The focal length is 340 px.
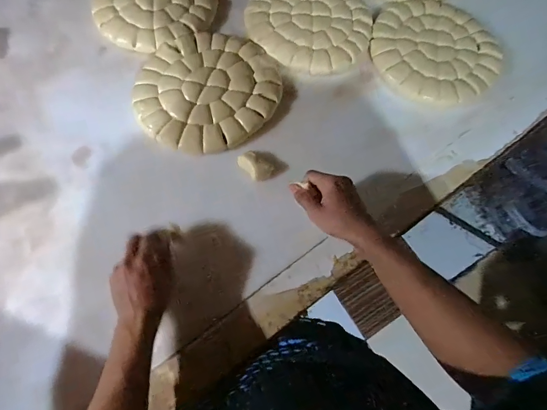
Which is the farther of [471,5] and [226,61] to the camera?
[471,5]

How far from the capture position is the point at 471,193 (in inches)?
67.33

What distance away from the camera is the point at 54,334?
18.67 inches

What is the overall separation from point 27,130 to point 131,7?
0.328m

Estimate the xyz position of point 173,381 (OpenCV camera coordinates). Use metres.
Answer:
(-0.144, 0.249, 0.487)

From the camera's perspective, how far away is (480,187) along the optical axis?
5.442ft

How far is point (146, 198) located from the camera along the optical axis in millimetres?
567

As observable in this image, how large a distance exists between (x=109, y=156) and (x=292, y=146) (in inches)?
13.14

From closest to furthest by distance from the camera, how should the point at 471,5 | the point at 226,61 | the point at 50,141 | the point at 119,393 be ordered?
1. the point at 119,393
2. the point at 50,141
3. the point at 226,61
4. the point at 471,5

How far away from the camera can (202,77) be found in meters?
0.624

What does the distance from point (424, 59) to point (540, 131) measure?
37.36 inches

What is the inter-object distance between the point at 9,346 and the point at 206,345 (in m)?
0.276

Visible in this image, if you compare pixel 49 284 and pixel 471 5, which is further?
pixel 471 5

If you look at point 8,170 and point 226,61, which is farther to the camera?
point 226,61

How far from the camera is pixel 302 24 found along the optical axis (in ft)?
2.273

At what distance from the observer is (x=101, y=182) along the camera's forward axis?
55.5 cm

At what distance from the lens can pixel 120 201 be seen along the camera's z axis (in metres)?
0.555

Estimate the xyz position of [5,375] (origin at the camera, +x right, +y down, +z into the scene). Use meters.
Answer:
(-0.367, 0.232, 0.443)

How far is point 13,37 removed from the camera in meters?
0.631

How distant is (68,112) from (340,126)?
0.500 metres

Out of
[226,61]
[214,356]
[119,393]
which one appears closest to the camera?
[119,393]

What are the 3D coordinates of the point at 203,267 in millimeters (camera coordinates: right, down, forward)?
(-110, 95, 524)

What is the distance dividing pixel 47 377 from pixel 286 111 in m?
0.572
